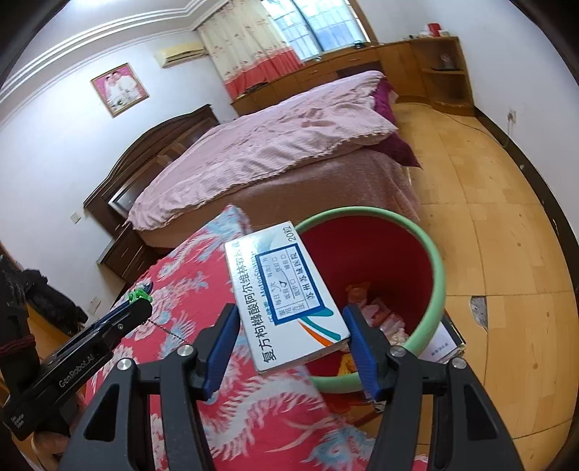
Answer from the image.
> What's the depth of the box @ (286, 294) in this frame?
I'd say 116 millimeters.
> What's the depth of the bin @ (430, 261) in this frame?
I'd say 203 millimeters.
> What's the depth of the spot at (232, 156) in this frame?
I'd say 1112 millimeters.
> What's the depth of the spot at (170, 132) in this frame?
I'd say 2070 millimeters.
> What's the depth of the spot at (194, 300) in this frame?
I'd say 305 millimeters.
> What's the depth of the spot at (225, 354) in this frame?
I'd say 88 millimeters.
> The spot at (373, 301) vs the spot at (417, 286): is the first one farther from the camera?
Yes.
